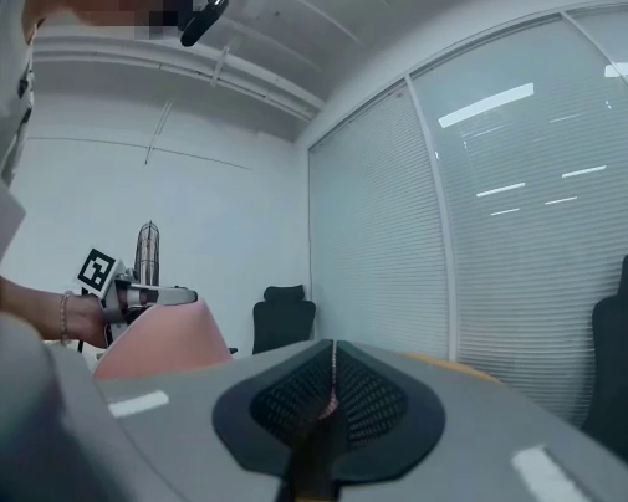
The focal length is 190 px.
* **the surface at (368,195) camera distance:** 110.2 centimeters
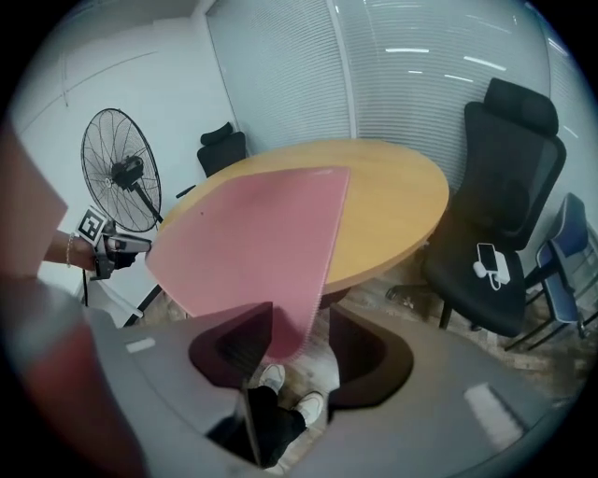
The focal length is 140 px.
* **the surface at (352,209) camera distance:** 19.8 centimeters
